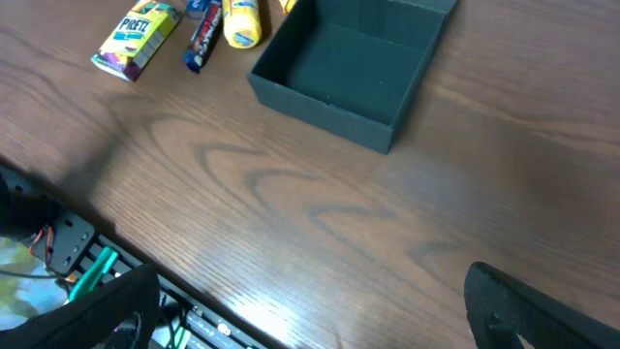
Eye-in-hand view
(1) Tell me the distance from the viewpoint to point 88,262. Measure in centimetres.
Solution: 41 cm
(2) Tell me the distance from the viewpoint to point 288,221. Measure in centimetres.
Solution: 42 cm
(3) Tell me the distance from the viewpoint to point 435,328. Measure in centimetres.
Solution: 35 cm
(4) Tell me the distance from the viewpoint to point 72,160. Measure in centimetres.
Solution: 50 cm
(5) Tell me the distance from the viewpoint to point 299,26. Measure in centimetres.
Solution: 47 cm
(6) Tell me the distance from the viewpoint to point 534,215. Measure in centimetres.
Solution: 38 cm
